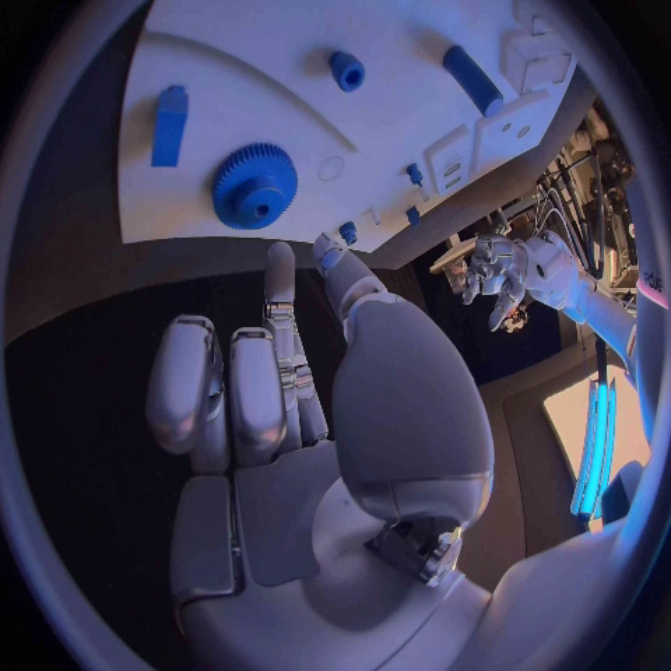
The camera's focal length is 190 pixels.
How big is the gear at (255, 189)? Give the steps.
True span ~ 4.9 cm
Edge pixels: (255, 144), (255, 229)
Span in the image = 229 - 144 = 85 px
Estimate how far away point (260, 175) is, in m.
0.097
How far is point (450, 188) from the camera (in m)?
0.216
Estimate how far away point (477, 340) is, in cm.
238.4
